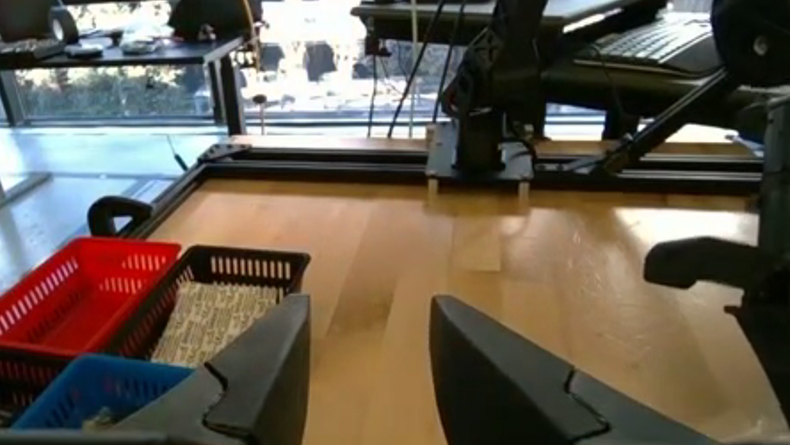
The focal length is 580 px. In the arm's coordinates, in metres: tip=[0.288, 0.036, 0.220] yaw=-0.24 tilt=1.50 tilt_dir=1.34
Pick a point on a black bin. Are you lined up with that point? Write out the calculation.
Black bin: pixel (214, 312)
Spot straight below the gripper: below the picture
Offset right in the picture ≈ -0.101 m
Offset up in the picture ≈ 0.298 m
Picture right, in the arm's axes = (cos(yaw), sin(yaw)) = (cos(-0.24), sin(-0.24)) = (0.971, -0.238)
Picture up, in the arm's axes = (-sin(yaw), cos(yaw)) = (0.238, 0.971)
Move = offset right × picture right + offset up × picture up = -0.101 × (0.971, -0.238) + 0.298 × (0.238, 0.971) = (-0.027, 0.313) m
Goal = tip + move = (0.288, 0.036) + (-0.027, 0.313) = (0.261, 0.349) m
Distance to move = √((-0.027)² + 0.313²) = 0.314 m
Lined up (within 0.02 m)? 0.314 ≥ 0.02, so no
